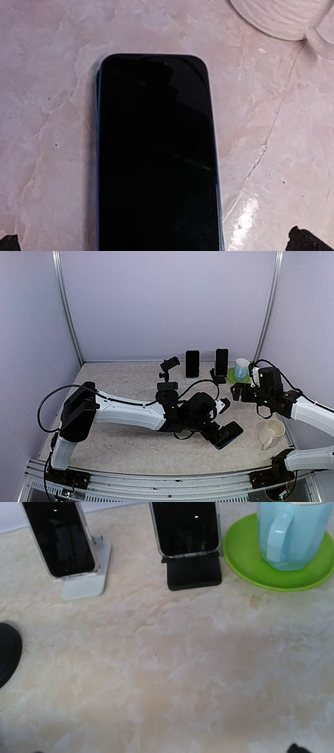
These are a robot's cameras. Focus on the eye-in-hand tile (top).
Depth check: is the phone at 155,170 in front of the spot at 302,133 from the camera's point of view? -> yes
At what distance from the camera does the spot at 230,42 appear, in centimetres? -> Roughly 24.7 centimetres.
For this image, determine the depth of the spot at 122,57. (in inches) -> It's about 7.8 inches away.
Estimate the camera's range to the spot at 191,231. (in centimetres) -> Close to 17.8 centimetres.
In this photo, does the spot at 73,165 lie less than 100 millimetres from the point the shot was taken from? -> no
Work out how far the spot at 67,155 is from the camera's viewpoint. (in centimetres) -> That's 19.1 centimetres.
